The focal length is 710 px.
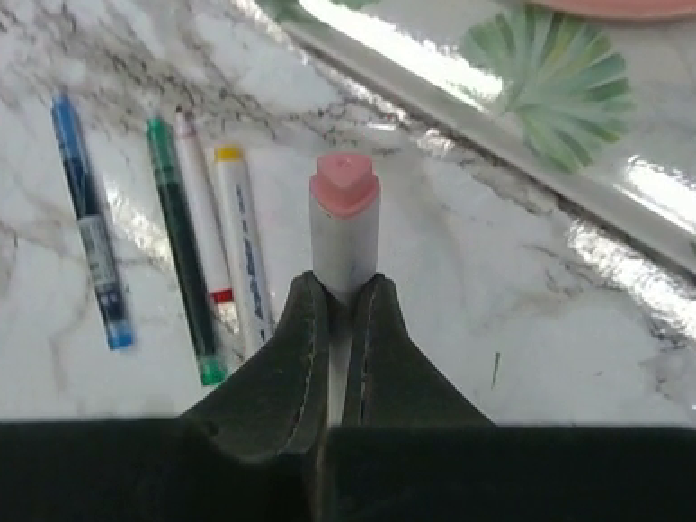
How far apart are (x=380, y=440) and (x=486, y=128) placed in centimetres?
24.8

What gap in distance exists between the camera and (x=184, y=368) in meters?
0.306

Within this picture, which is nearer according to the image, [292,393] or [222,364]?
[292,393]

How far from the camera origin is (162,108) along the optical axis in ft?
1.014

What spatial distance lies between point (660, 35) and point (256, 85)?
0.535 feet

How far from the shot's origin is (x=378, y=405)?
0.083 metres

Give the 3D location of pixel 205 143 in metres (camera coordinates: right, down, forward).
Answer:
(-0.061, -0.051, 0.305)

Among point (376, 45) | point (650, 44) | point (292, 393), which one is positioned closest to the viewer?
point (292, 393)

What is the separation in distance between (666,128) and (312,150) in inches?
5.46

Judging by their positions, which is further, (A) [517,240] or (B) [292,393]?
(A) [517,240]

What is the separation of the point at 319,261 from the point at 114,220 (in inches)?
8.00

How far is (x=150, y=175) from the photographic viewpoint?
1.019 ft

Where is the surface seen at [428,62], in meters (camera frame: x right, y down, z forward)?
(0.032, -0.079, 0.276)

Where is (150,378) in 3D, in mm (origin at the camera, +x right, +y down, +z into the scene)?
(-84, 50, 310)

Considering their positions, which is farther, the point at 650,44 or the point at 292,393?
the point at 650,44

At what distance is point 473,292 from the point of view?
0.277 metres

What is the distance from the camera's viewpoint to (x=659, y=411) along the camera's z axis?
260 mm

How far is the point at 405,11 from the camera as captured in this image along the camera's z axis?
27.8 cm

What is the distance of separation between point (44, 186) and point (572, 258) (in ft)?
0.763

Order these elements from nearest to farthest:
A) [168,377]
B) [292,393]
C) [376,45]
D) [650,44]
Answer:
[292,393]
[650,44]
[376,45]
[168,377]

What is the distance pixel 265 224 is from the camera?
0.297 metres

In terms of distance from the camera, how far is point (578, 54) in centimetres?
26.0

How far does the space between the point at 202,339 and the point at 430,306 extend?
0.310ft
